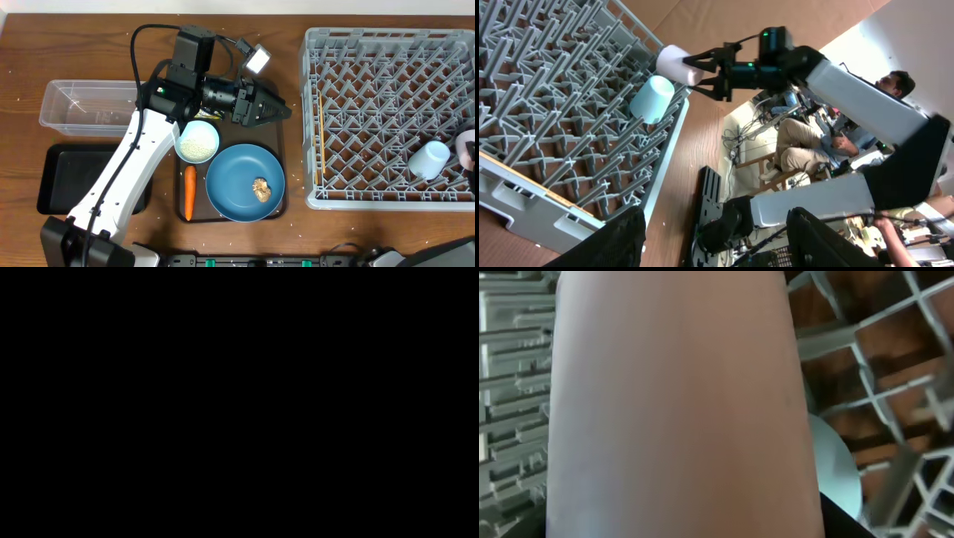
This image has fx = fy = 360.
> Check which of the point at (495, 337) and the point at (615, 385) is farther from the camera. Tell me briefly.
Farther: the point at (495, 337)
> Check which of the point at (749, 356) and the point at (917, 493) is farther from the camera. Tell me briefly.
Farther: the point at (917, 493)
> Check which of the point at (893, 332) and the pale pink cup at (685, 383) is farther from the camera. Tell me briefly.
Farther: the point at (893, 332)
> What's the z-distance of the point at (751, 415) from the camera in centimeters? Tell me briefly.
The camera is 7.2 centimeters from the point at (751, 415).
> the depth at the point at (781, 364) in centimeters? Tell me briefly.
The point at (781, 364) sits about 8.2 centimeters away.
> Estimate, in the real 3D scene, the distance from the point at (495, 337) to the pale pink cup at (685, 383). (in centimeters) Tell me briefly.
38.3 centimeters
